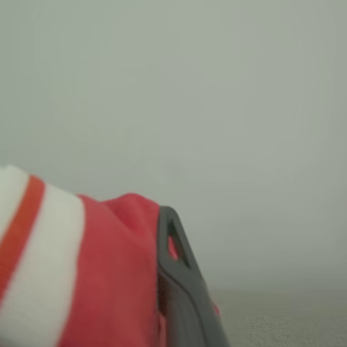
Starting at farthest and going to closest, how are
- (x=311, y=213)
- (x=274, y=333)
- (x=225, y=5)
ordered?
(x=311, y=213) → (x=225, y=5) → (x=274, y=333)

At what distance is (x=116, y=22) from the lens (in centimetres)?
55.6

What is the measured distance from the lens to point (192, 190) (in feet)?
2.08

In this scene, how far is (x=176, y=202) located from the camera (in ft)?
2.10

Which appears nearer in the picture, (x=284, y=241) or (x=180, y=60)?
(x=180, y=60)

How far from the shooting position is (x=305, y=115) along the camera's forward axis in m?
0.57

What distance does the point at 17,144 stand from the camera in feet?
2.08

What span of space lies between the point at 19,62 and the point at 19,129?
0.12 metres

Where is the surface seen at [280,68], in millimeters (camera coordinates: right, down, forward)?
(172, -169, 556)

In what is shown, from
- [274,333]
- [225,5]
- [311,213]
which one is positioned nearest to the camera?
[274,333]

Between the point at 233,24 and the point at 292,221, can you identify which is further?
the point at 292,221

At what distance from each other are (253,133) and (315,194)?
0.16 meters

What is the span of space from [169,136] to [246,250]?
0.27 meters

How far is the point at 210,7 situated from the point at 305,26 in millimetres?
151

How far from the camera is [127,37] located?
56.3 cm

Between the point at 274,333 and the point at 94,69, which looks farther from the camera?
the point at 94,69

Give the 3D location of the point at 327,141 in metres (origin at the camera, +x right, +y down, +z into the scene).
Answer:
(0.263, -0.054, 0.584)

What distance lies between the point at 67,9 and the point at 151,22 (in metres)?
0.14

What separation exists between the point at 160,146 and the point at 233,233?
223 millimetres

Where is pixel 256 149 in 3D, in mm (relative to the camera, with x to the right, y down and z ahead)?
(146, -42, 599)

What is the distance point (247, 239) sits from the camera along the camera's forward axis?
65.7cm

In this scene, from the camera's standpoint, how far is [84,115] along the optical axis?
1.993 ft

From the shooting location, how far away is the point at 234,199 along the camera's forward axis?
24.90 inches
